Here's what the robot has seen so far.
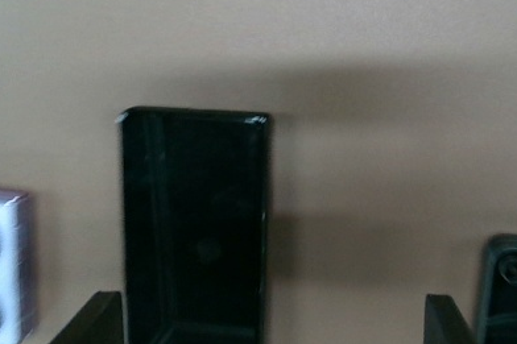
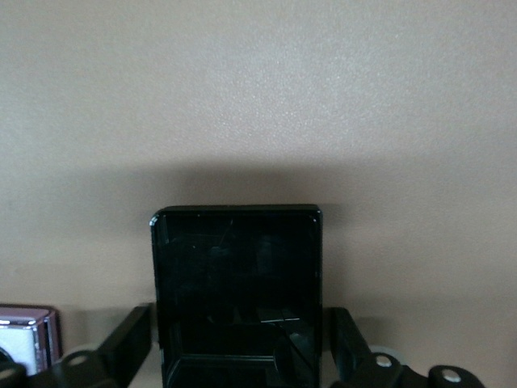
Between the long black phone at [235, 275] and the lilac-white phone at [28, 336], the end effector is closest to the long black phone.
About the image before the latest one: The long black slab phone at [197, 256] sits 8.8 cm from the gripper's fingertips.
